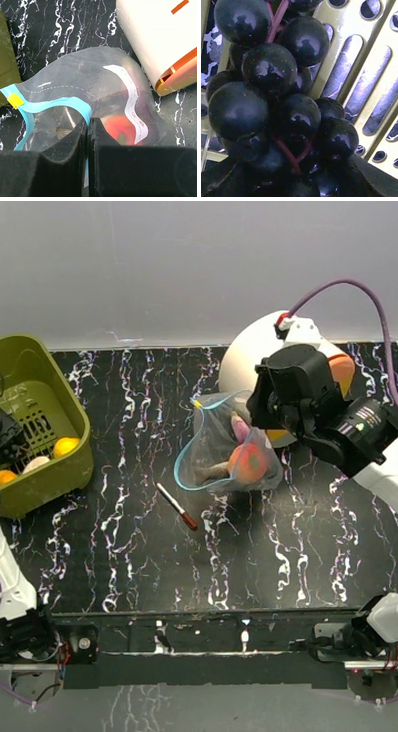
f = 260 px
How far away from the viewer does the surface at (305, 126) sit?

Around 91 mm.

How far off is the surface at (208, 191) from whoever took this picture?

Around 71 mm.

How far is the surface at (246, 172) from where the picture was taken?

Around 103 mm.

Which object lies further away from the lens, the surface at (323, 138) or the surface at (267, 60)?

The surface at (323, 138).

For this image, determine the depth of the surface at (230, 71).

Around 100 mm.

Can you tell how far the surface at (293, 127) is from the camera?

Around 91 mm.

